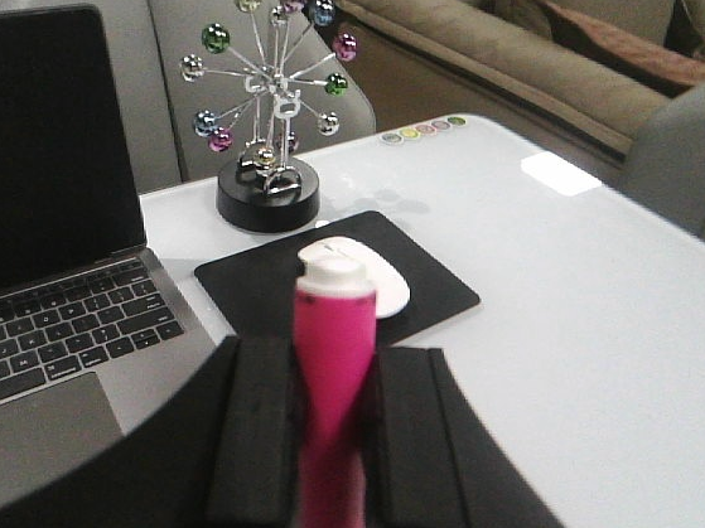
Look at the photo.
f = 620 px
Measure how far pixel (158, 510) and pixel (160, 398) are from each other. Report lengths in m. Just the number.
0.382

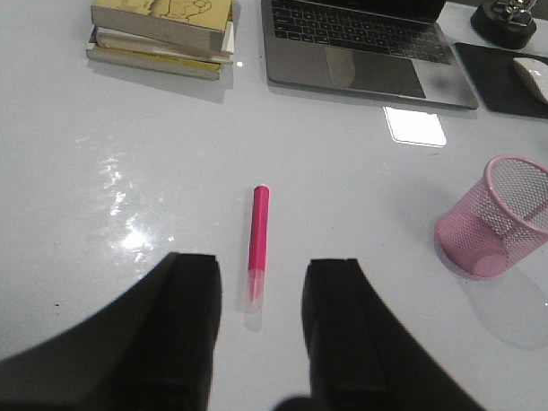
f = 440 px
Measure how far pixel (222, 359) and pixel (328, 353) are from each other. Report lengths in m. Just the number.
0.293

